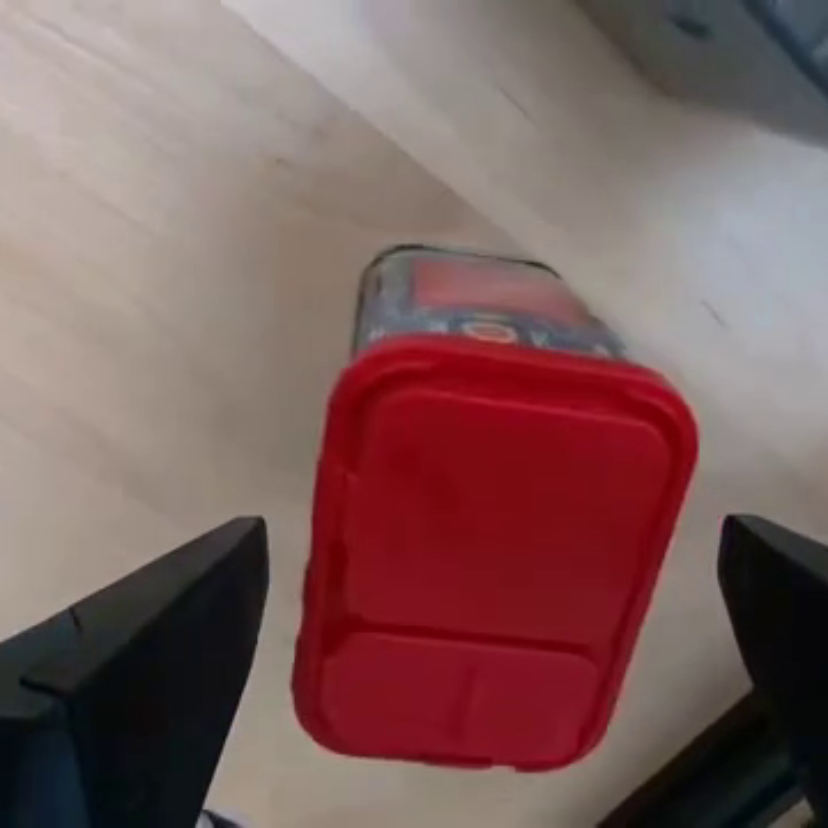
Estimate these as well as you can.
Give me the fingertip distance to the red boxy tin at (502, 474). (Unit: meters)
I estimate 0.020 m.

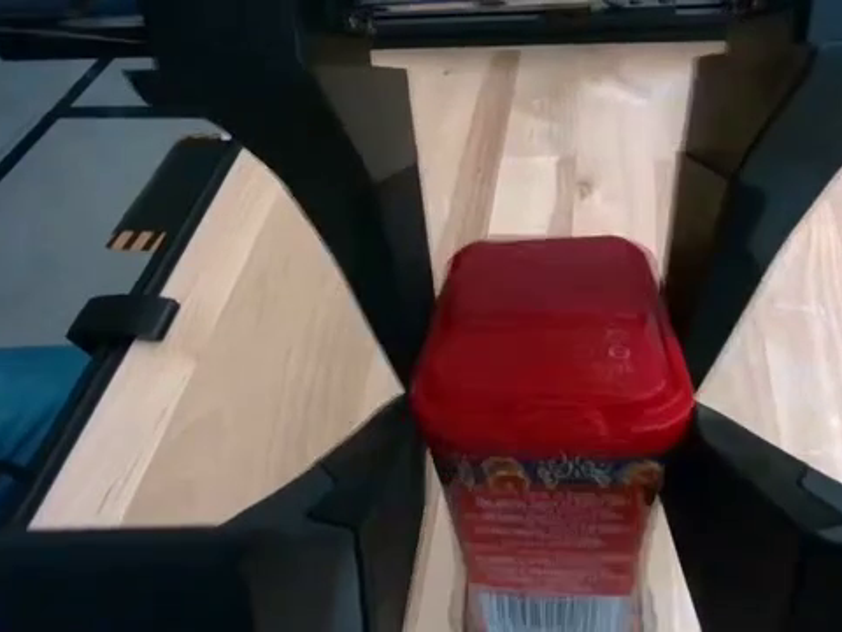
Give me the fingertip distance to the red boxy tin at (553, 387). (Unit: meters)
I estimate 0.021 m.

